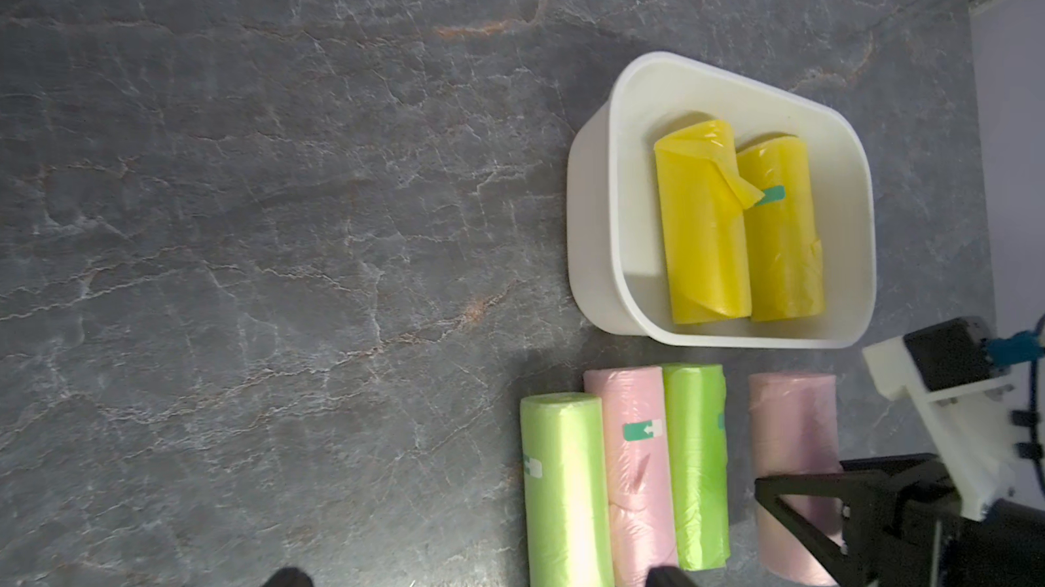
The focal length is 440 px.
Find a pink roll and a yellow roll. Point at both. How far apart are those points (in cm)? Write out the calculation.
Pink roll: pixel (628, 389), depth ≈ 27.2 cm
Yellow roll: pixel (786, 247), depth ≈ 32.0 cm
Offset in the image plane ≈ 16.0 cm
Depth offset = 32.0 - 27.2 = 4.8 cm
Total distance = √(offset in the image plane² + depth offset²) = √(16.0² + 4.8²) = 16.7 cm
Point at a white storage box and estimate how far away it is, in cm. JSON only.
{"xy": [672, 91], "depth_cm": 28.8}
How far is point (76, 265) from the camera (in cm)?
20.8
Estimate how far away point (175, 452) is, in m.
0.219
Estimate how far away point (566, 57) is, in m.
0.315
